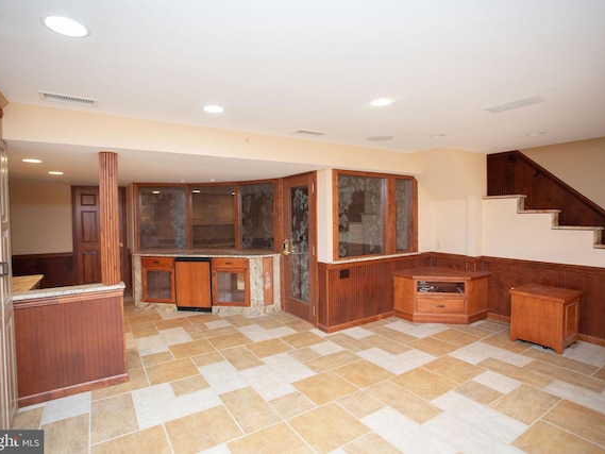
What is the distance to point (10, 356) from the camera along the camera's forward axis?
2675 mm

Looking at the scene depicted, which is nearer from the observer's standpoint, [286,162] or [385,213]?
[286,162]

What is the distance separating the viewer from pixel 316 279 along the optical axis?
4766 millimetres

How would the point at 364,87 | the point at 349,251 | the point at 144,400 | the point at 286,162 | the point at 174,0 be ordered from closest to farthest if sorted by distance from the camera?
the point at 174,0 < the point at 364,87 < the point at 144,400 < the point at 286,162 < the point at 349,251

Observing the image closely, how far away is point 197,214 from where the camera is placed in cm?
629

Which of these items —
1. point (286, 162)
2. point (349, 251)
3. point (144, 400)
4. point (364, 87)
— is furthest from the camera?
point (349, 251)

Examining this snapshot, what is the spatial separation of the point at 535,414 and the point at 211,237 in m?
5.19

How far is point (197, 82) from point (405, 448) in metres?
2.82

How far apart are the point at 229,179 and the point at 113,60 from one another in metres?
3.68

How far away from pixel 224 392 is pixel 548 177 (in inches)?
198

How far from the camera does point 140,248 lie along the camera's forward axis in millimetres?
6214

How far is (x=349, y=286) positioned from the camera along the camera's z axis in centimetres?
472

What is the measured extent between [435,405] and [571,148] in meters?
4.65

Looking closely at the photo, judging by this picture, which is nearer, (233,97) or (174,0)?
(174,0)

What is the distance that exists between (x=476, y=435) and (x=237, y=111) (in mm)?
3083

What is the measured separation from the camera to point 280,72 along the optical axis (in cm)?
215

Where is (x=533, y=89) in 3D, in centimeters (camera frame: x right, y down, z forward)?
(167, -99, 245)

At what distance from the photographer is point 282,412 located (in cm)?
276

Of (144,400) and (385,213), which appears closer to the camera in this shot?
(144,400)

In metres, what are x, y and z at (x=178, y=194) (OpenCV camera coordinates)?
(-2.25, -0.60, 6.30)

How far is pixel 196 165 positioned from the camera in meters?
4.10

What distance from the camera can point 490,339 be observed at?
13.7 feet

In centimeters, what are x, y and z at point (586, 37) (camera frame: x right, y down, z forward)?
(144, -96, 172)
